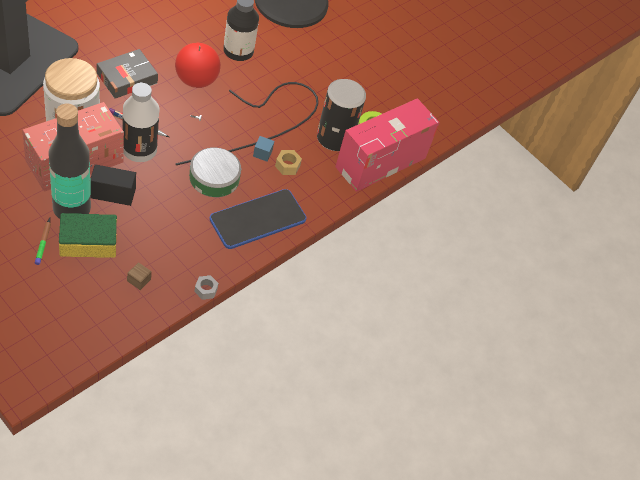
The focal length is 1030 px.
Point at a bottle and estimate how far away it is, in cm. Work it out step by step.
Pixel: (241, 31)
Edge pixels: (226, 28), (256, 32)
Span in the image = √((256 − 226)² + (32 − 28)²) = 30 px
Real span ≈ 5.4 cm
Depth = focal length × real span ÷ span in the image = 1030 × 5.4 ÷ 30 = 185.4 cm
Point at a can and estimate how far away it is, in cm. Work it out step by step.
Pixel: (340, 112)
Edge pixels: (332, 150), (349, 80)
Span in the image = √((349 − 332)² + (150 − 80)²) = 72 px
Real span ≈ 13.0 cm
Depth = focal length × real span ÷ span in the image = 1030 × 13.0 ÷ 72 = 186.0 cm
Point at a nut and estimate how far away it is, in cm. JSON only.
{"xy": [209, 282], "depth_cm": 161.1}
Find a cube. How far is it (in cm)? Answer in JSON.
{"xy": [139, 276], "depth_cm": 157.6}
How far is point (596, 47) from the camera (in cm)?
209.3
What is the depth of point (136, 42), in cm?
189.0
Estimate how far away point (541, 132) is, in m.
2.75
